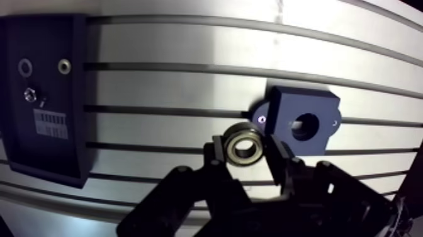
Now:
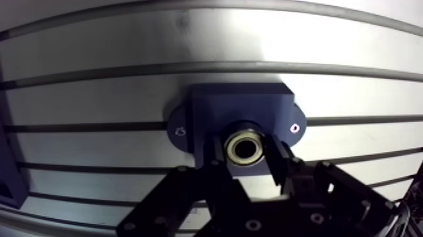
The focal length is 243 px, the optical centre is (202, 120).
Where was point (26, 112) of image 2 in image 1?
[117, 93]
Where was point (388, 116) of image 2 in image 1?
[392, 121]
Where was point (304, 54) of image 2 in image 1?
[346, 73]
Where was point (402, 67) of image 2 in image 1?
[404, 86]
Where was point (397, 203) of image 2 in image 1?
[392, 196]
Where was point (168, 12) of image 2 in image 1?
[268, 32]
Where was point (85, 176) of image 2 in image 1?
[163, 156]
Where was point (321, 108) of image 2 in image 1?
[351, 111]
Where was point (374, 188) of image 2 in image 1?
[378, 178]
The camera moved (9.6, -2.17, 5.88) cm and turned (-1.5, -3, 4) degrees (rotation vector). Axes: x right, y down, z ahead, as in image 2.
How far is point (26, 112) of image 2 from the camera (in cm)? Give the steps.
Match in image 1: (117, 93)
Lens distortion: too large to triangulate
Depth ≈ 19.6 cm
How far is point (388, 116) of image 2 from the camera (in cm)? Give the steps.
Match in image 1: (392, 121)
Lens distortion: too large to triangulate
Depth ≈ 20.9 cm
